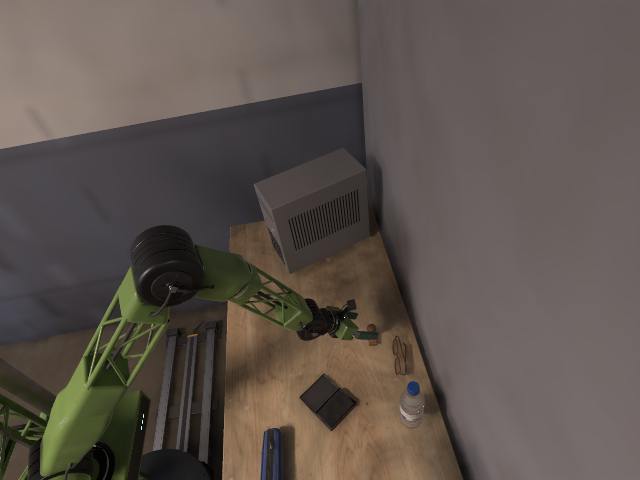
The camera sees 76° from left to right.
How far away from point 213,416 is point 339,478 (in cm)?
112.8

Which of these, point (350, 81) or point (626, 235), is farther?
point (350, 81)

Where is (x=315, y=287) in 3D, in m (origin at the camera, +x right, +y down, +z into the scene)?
(-0.017, 0.182, 1.562)

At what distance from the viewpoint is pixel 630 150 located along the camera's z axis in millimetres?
353

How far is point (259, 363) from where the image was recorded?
137.2 cm

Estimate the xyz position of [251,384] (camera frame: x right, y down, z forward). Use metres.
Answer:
(-0.223, 0.470, 1.324)

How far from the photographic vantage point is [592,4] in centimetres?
36.6

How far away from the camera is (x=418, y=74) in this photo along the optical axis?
89.2 centimetres

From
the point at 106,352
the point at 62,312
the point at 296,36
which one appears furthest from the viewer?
the point at 62,312

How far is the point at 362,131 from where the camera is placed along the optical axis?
177.3 cm

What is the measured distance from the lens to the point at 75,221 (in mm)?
1913

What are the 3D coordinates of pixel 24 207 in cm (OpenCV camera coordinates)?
(-132.2, -14.5, 182.1)

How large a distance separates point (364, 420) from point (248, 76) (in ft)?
4.151

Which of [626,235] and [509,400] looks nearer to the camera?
[626,235]

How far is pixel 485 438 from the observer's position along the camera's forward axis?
0.893 m

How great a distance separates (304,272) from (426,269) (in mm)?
604

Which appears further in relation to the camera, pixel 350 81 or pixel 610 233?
pixel 350 81

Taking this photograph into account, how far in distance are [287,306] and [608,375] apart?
741mm

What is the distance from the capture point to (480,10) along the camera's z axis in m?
0.569

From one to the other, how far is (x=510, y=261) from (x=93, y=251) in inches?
80.18

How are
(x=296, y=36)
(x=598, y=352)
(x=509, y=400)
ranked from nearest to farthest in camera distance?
1. (x=598, y=352)
2. (x=509, y=400)
3. (x=296, y=36)

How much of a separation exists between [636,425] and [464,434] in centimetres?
72.5

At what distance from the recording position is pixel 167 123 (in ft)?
5.344
